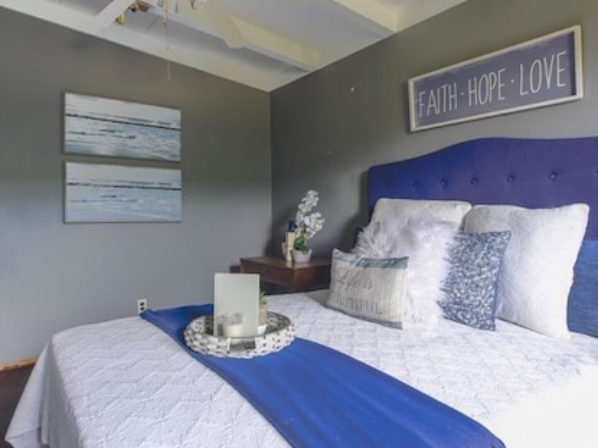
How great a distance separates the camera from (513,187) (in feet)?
6.58

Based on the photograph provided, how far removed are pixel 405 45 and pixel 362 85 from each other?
1.41 ft

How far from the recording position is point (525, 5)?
199 centimetres

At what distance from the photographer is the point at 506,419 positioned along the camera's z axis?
3.11 ft

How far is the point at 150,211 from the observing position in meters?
3.22

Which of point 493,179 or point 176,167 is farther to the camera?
point 176,167

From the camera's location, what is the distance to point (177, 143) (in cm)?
333

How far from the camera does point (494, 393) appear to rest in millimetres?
1048

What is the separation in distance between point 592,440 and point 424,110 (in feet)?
6.08

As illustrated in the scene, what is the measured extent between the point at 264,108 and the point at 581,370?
3309mm

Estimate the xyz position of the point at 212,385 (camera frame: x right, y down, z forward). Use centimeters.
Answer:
(-23, 43, 106)

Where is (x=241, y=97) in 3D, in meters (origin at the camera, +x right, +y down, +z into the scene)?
(-0.55, -1.21, 3.71)

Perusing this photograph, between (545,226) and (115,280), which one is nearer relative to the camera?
(545,226)

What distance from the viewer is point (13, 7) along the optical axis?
265 centimetres

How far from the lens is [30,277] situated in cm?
278

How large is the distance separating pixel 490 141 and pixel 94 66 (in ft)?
9.30

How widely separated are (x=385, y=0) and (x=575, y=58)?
1.21 m

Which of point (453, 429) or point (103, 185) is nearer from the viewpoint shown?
point (453, 429)

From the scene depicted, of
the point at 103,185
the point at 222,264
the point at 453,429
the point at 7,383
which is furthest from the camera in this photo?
the point at 222,264

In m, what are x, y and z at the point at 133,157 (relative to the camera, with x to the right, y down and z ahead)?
(-1.32, -0.53, 3.11)

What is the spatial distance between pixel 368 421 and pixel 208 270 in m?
2.85

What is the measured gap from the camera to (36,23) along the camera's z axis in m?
2.74

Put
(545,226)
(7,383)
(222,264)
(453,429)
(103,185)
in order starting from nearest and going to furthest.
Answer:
(453,429)
(545,226)
(7,383)
(103,185)
(222,264)
